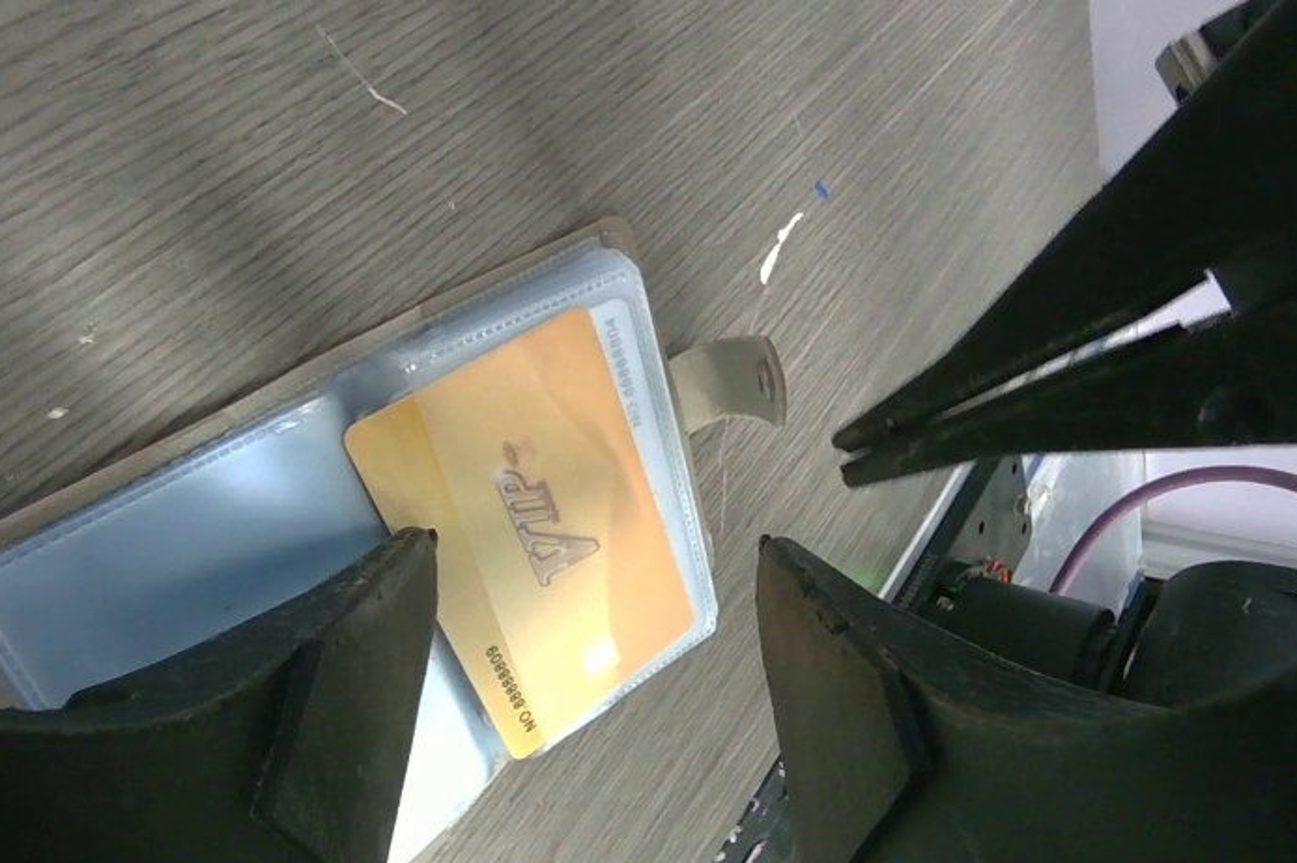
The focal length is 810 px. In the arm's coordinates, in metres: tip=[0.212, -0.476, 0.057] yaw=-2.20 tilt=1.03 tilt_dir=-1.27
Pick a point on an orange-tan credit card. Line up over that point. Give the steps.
Orange-tan credit card: pixel (494, 458)
Where the gripper would land: (533, 535)
Error right in the picture ≈ -0.009 m
Error up in the picture ≈ 0.016 m
Picture right, in the arm's axes = (cos(yaw), sin(yaw)) = (cos(-2.20), sin(-2.20)) = (-0.589, -0.808)
Picture up, in the arm's axes = (-sin(yaw), cos(yaw)) = (0.808, -0.589)
Move = error right · picture right + error up · picture up = -0.009 · (-0.589, -0.808) + 0.016 · (0.808, -0.589) = (0.018, -0.002) m
Target = tip + move = (0.212, -0.476) + (0.018, -0.002) = (0.230, -0.478) m
Length of the move = √(0.018² + (-0.002)²) = 0.018 m
Lined up before the move (within 0.02 m)? 0.018 < 0.02, so yes
